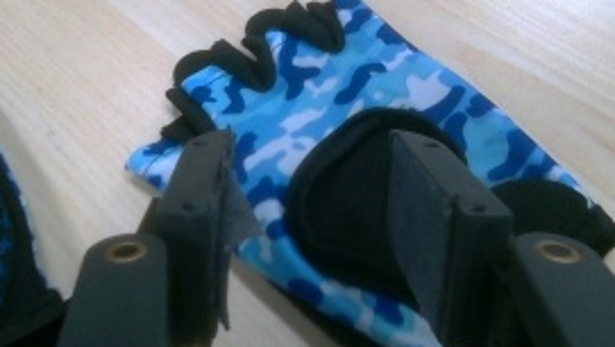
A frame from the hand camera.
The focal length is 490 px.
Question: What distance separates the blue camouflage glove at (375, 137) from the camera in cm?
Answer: 13.7cm.

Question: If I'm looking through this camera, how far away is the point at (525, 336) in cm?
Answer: 6.8cm.

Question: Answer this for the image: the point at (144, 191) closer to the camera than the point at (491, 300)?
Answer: No.

